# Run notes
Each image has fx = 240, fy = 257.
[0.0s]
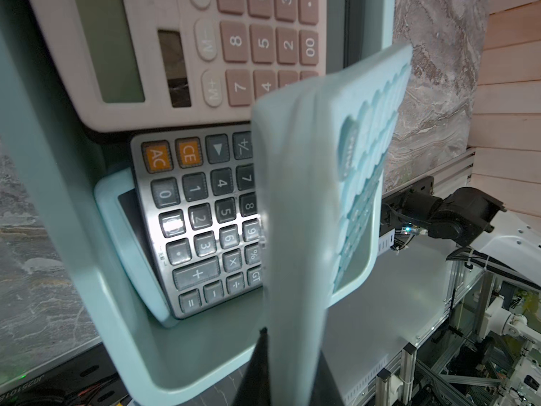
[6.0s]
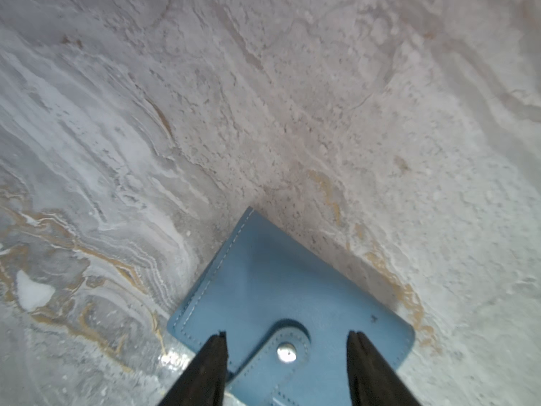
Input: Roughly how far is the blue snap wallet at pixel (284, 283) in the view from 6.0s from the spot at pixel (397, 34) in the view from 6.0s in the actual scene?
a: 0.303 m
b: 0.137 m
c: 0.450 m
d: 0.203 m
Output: b: 0.137 m
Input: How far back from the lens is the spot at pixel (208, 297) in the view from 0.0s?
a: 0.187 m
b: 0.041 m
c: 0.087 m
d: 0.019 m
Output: a: 0.187 m
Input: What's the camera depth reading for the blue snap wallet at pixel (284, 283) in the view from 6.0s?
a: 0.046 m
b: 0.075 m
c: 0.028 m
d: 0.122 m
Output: d: 0.122 m
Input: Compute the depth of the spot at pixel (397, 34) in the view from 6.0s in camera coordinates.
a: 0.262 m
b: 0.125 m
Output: b: 0.125 m
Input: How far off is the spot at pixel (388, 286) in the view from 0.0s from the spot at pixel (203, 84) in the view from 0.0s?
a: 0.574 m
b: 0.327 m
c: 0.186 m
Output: a: 0.574 m
